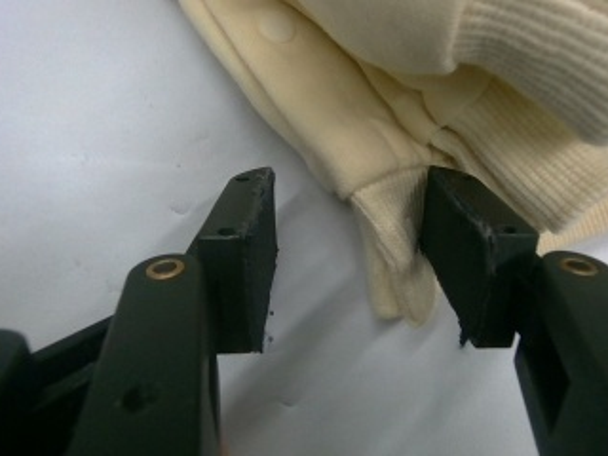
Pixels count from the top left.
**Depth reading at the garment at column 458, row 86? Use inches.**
3.1 inches

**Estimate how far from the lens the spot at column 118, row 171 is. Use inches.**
4.4 inches

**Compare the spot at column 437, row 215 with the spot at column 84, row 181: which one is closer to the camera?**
the spot at column 437, row 215

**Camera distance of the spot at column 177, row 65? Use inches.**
4.8 inches

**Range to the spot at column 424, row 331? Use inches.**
4.2 inches

